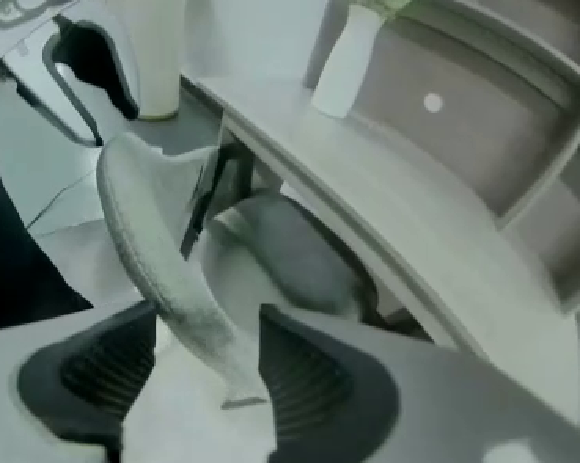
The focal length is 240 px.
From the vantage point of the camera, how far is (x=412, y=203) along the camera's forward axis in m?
0.397

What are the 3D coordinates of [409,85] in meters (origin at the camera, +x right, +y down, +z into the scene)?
(0.352, -0.373, 0.584)

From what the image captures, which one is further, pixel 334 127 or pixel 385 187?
pixel 334 127

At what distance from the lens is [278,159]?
17.48 inches

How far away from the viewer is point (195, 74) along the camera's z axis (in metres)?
1.219

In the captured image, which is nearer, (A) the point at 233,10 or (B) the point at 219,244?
(B) the point at 219,244

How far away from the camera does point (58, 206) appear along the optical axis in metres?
0.558

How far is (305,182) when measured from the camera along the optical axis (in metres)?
0.422

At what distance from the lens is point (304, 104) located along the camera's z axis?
52.7 cm

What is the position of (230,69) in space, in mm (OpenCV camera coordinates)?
(-260, -825, 1013)

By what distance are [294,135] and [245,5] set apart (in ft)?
2.999

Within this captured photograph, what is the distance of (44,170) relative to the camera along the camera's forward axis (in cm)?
59.4

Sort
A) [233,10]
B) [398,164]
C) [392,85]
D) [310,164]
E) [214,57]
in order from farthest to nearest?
[214,57] > [233,10] > [392,85] > [398,164] > [310,164]

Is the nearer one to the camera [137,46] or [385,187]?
[385,187]

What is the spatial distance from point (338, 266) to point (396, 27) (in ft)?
2.133

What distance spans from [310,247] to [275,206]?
14.5 cm

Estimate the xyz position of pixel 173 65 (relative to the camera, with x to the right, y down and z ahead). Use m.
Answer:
(-0.531, -0.829, 0.891)

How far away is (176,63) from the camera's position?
2.960ft

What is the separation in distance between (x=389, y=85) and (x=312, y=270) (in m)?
0.552

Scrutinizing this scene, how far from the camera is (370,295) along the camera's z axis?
0.631 m

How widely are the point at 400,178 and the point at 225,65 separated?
1085 mm

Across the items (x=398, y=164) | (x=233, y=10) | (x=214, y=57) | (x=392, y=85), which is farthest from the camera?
(x=214, y=57)

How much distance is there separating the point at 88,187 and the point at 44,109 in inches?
31.29
